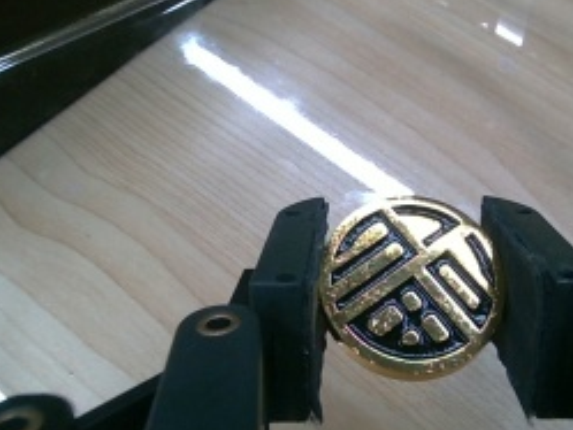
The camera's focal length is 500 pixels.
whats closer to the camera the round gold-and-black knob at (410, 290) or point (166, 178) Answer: The round gold-and-black knob at (410, 290) is nearer.
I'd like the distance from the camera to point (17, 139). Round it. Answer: Maybe 20 cm.
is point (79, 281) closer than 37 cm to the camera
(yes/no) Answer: yes
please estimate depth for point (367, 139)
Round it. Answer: That's 19 cm.
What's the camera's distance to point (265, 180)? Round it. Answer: Its depth is about 19 cm.
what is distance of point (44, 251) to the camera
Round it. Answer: Depth: 18 cm.
